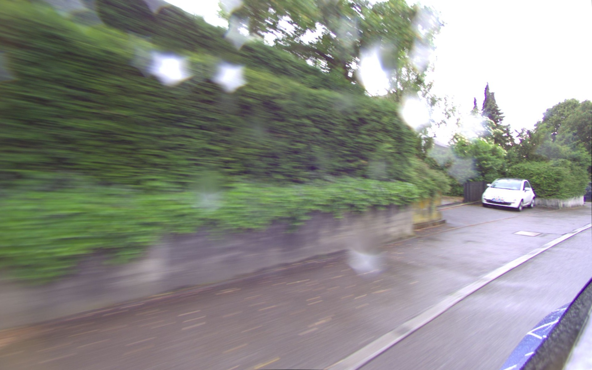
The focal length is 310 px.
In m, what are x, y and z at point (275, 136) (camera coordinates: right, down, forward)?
(-0.32, -0.83, 5.83)

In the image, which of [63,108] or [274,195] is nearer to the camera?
[63,108]

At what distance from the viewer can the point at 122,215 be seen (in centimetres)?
355

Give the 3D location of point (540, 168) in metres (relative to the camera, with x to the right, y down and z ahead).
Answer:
(13.95, -0.69, 17.21)

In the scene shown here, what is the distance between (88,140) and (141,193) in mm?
870

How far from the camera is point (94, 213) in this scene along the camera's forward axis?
3.37m

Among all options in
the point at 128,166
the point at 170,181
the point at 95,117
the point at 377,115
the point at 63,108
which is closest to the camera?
the point at 63,108

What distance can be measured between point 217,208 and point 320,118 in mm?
3230

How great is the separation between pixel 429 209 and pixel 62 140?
9.59 meters

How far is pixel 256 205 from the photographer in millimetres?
4765

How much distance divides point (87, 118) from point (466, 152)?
767 inches

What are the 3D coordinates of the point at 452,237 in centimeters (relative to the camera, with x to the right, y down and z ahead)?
(415, 139, 792)

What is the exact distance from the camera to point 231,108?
16.3 ft

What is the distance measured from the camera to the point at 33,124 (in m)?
3.44

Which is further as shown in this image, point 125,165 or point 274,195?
point 274,195

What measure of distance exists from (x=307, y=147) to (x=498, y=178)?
14.1m

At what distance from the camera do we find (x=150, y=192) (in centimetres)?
414

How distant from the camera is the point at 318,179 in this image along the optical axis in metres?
6.49

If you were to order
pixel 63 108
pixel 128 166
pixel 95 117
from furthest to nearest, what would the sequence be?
pixel 128 166 > pixel 95 117 > pixel 63 108

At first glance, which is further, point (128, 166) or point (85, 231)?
point (128, 166)

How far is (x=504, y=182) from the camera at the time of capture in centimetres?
1653

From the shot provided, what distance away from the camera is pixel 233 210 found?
14.8 ft

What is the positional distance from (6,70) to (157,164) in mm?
1806
